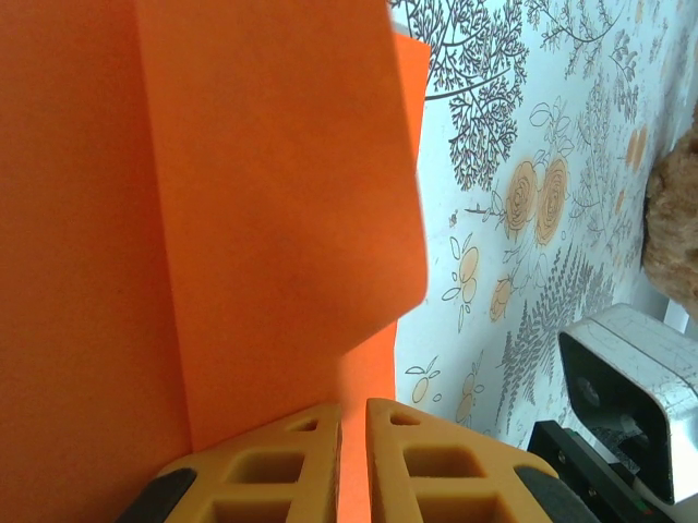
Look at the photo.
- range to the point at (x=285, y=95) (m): 0.07
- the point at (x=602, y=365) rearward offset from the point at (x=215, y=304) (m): 0.05
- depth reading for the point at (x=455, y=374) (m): 0.15
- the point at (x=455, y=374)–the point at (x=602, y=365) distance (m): 0.05
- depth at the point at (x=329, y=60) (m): 0.07
